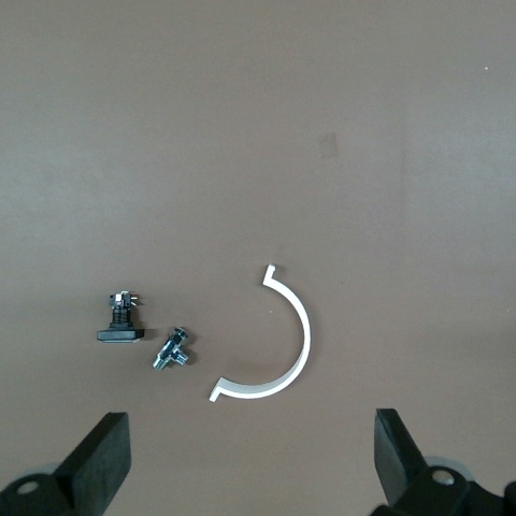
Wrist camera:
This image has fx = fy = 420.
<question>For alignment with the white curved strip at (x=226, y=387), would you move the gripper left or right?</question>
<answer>Left!</answer>
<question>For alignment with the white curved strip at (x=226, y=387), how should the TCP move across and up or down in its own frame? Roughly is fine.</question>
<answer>Go 0.06 m left and 0.13 m down.</answer>
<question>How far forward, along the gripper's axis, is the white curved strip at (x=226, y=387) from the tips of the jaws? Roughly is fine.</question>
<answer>Estimated 0.37 m.</answer>
